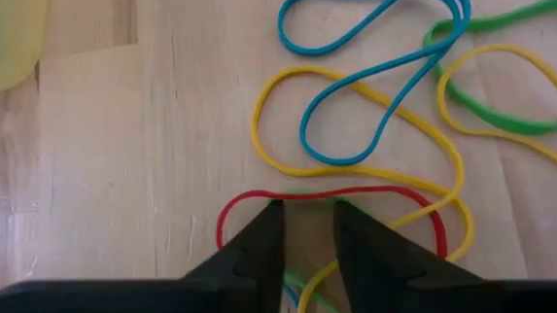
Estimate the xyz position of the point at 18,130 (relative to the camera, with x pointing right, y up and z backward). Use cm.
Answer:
(-10.6, 1.1, -12.8)

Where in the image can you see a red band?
(357, 192)

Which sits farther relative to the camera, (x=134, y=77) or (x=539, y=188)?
(x=134, y=77)

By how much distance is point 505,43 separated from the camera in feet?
0.381

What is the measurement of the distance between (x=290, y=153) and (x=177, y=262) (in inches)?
2.25

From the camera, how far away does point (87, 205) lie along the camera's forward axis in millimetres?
120

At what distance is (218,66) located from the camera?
125mm

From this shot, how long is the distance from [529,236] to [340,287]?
0.066 metres

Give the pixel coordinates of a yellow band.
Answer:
[285,74]

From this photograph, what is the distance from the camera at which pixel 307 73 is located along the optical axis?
12.1 cm

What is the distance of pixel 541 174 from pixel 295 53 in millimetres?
98

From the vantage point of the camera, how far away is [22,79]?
0.426ft

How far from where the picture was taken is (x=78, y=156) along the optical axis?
0.407ft

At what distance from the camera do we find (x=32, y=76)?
0.131 meters

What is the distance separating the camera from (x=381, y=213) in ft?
0.360

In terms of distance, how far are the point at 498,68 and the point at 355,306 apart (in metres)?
0.100

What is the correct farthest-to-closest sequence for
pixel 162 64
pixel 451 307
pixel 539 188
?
pixel 162 64 → pixel 539 188 → pixel 451 307

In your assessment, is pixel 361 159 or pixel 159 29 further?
pixel 159 29

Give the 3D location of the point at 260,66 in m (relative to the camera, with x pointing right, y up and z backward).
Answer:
(-0.007, 0.035, -0.123)
